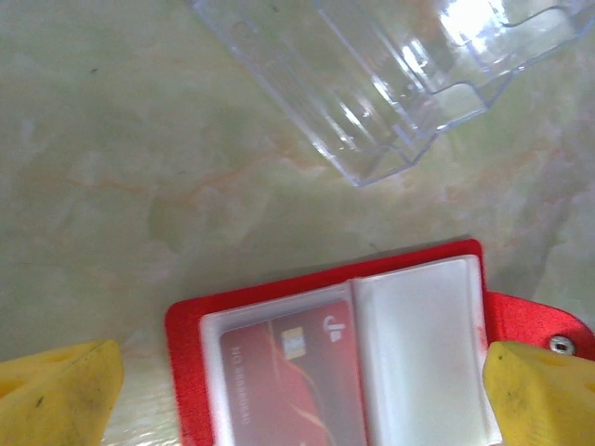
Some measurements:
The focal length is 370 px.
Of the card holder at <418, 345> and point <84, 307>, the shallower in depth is point <84, 307>.
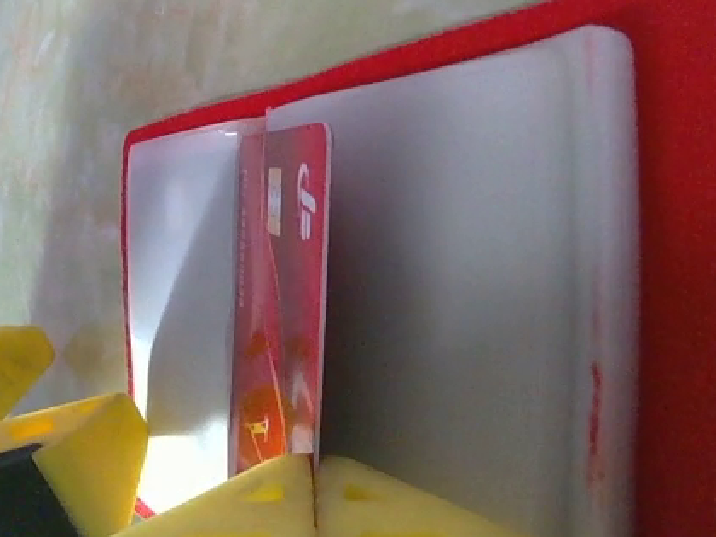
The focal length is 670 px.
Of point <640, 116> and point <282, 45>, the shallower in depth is point <640, 116>.
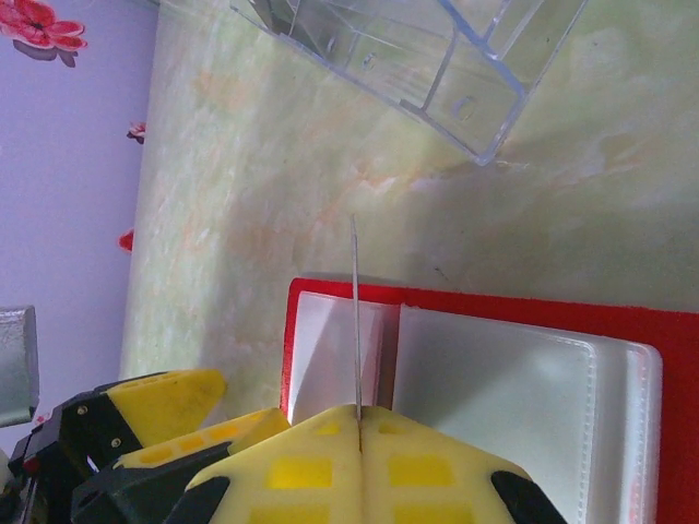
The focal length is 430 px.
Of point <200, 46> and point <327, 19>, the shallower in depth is point <327, 19>.
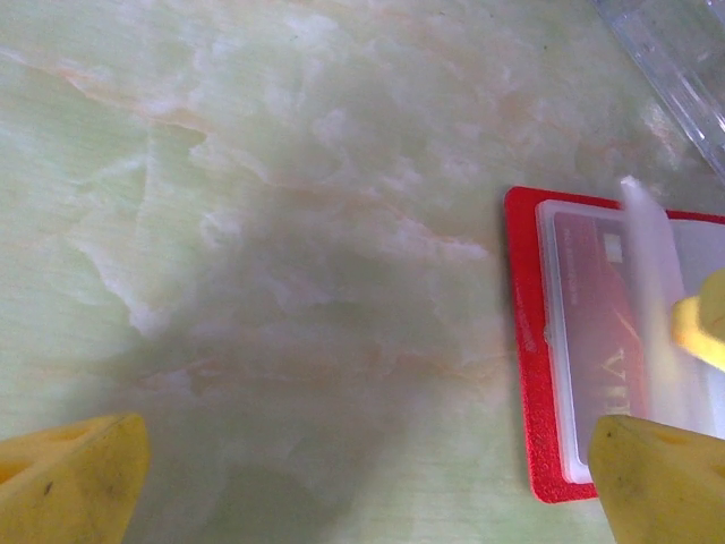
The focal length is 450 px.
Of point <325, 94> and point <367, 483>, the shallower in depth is point <367, 483>.
